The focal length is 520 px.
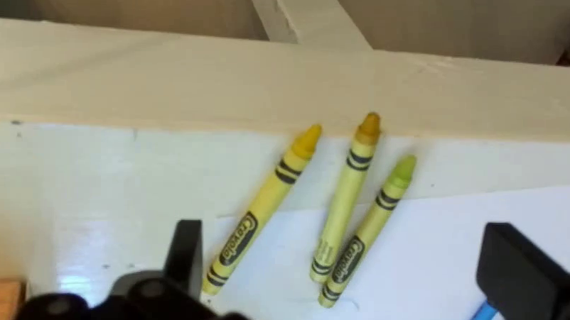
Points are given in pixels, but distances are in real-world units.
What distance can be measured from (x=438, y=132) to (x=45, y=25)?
151 mm

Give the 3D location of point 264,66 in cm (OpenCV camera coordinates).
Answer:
(-0.8, -3.6, 20.5)

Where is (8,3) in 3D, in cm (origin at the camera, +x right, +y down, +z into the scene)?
(-27.2, -15.5, 50.1)

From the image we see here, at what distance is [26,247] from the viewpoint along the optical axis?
0.600 feet

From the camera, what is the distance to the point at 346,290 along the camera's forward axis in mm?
254

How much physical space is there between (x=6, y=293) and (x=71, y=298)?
102 millimetres

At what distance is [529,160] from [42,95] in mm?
185

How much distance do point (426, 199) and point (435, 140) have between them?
0.107 ft

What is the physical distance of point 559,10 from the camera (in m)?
0.67

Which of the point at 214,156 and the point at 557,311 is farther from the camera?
the point at 214,156

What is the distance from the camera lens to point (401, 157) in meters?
0.20

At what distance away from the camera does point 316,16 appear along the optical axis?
32.5cm

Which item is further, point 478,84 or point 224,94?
point 478,84

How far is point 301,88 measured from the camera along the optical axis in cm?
19.8

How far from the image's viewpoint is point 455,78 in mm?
235

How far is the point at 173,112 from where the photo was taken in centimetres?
16.7

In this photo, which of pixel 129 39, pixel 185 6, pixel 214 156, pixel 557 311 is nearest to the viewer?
pixel 557 311

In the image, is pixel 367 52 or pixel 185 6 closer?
pixel 367 52

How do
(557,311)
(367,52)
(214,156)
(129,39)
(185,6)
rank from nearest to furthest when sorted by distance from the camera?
(557,311)
(214,156)
(129,39)
(367,52)
(185,6)

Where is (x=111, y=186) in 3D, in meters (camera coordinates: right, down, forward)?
(-0.059, 0.009, 0.174)

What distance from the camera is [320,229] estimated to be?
218mm

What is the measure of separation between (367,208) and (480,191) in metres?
0.05

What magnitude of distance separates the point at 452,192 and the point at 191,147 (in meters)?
0.11
